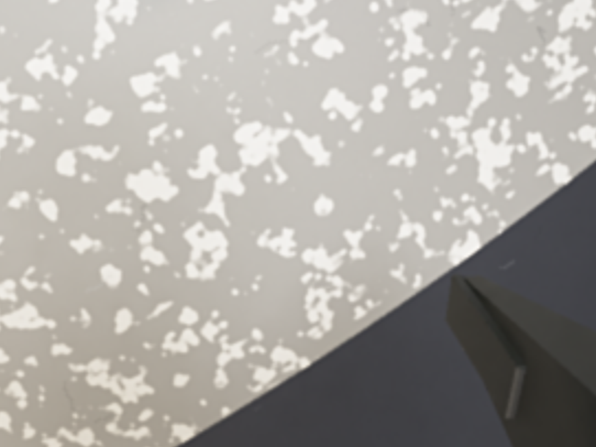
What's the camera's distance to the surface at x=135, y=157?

19.9 cm.

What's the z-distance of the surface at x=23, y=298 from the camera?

20.6 cm.

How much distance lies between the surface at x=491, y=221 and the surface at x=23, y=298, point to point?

12.7 cm.

